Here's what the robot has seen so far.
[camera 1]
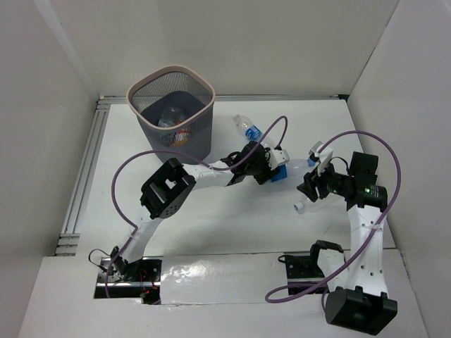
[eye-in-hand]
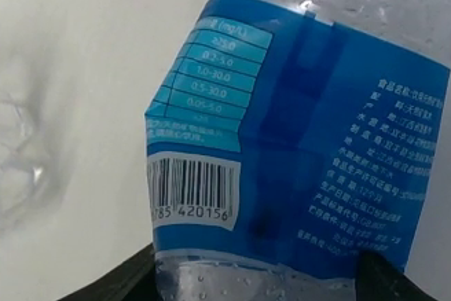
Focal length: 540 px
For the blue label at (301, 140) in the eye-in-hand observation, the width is 7.0 cm.
